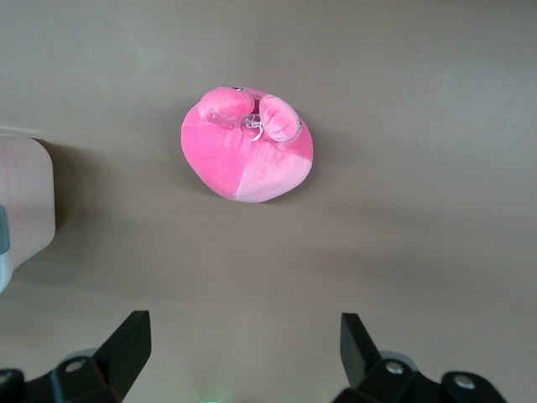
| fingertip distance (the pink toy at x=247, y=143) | 24.2cm. |
